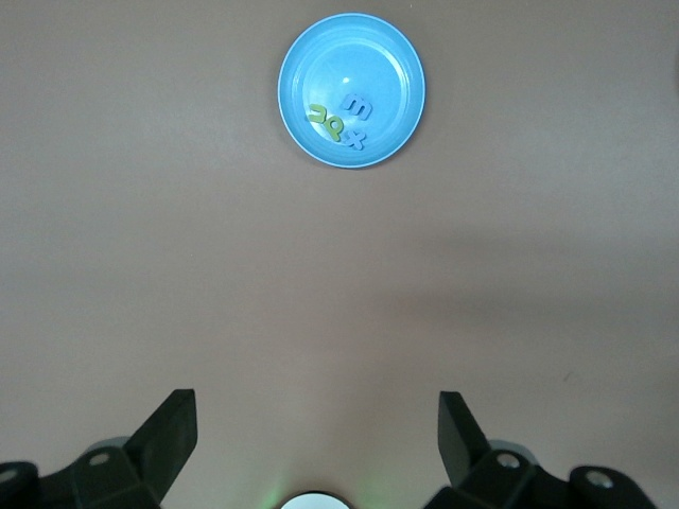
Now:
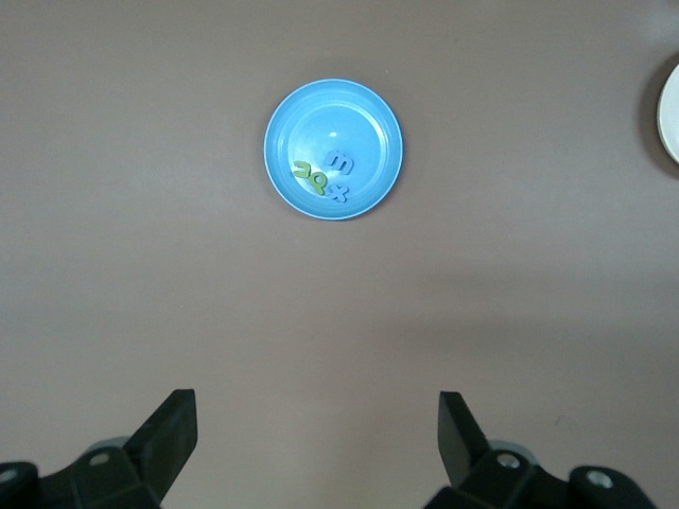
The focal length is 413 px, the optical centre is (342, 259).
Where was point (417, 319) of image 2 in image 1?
[431, 273]
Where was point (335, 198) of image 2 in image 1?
[352, 145]
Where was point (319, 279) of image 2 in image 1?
[333, 229]
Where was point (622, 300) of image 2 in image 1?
[643, 259]
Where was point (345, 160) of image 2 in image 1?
[363, 104]
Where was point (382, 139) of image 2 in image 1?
[403, 81]
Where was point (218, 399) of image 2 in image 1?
[229, 347]
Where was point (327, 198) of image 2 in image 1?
[343, 145]
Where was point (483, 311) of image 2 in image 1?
[499, 266]
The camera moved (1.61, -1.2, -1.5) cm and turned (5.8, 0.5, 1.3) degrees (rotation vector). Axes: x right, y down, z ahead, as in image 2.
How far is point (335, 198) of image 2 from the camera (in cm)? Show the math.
Match in image 1: (352, 145)
Lens distortion: small
Without the rotation = (352, 145) rotated by (-5.8, -0.5, -1.3) degrees = (346, 189)
Parallax in x = 346 - 335 = 11 px
Pixels from centre = 346 - 342 = 4 px
Depth = (focal length * move right - pixels from centre * move ahead) / parallax = (413 * 1.61 - 4 * (-1.5)) / 11 = (664.93 - (-6)) / 11 = 670.93 / 11 = 61.0 cm
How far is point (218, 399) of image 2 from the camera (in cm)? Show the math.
Match in image 1: (229, 347)
Lens distortion: small
Without the rotation = (229, 347) rotated by (-5.8, -0.5, -1.3) degrees = (224, 395)
Parallax in x = 224 - 218 = 6 px, too small to triangulate
Depth ~ 64.8 cm
